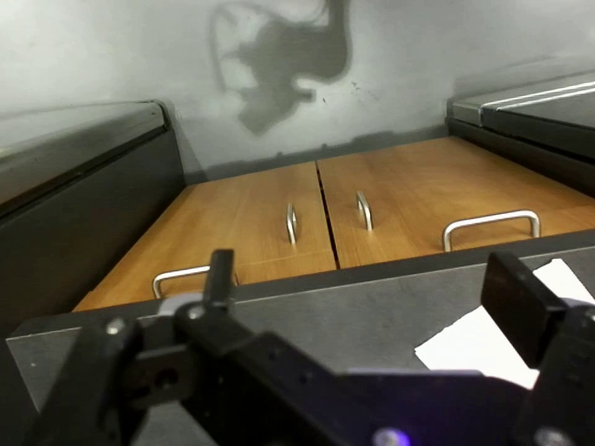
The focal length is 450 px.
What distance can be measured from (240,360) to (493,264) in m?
0.10

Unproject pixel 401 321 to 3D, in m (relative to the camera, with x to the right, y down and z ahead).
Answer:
(0.103, 0.097, 0.455)

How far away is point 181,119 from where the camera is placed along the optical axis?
4.046 ft

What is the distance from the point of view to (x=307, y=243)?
0.68 m

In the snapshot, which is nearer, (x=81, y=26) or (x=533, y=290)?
(x=533, y=290)

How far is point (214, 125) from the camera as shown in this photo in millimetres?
1240

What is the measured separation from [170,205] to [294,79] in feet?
1.52

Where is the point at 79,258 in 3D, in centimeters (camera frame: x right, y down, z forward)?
(-32.1, 5.2, 65.5)

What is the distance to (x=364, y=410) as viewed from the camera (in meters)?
0.07

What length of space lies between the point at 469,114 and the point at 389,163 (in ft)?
0.76

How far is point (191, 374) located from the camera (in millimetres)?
115

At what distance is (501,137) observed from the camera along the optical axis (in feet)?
2.98

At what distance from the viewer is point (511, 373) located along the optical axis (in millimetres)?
471

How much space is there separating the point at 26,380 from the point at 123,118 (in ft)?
1.92

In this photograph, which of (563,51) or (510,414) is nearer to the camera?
(510,414)

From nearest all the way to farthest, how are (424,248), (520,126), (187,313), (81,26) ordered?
(187,313) → (424,248) → (520,126) → (81,26)

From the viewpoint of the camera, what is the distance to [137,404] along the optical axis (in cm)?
11.1

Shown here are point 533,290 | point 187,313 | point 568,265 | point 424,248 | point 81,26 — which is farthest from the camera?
point 81,26

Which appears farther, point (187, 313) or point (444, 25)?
point (444, 25)

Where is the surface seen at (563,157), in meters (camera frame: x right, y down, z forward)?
(0.393, -0.098, 0.693)

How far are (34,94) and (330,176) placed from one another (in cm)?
82.9

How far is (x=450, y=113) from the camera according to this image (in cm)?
119.9

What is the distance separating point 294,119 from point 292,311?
0.87m
